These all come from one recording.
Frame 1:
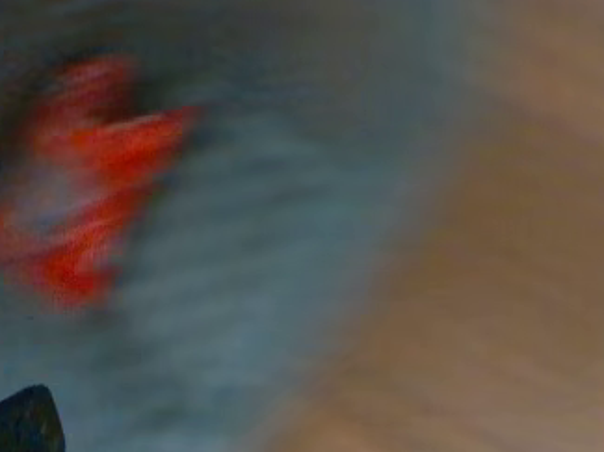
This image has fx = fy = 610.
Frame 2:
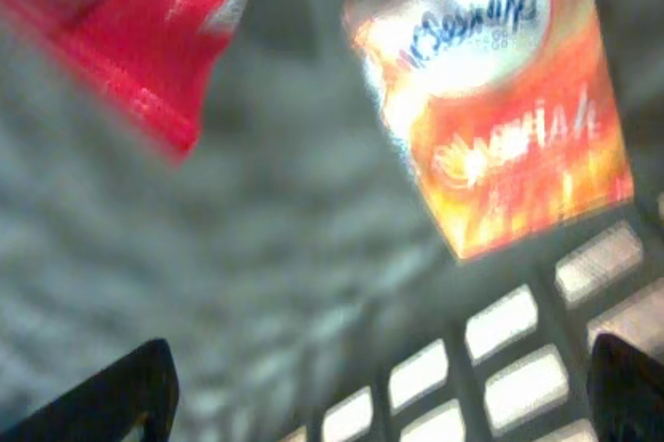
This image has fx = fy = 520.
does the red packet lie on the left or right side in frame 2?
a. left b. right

b

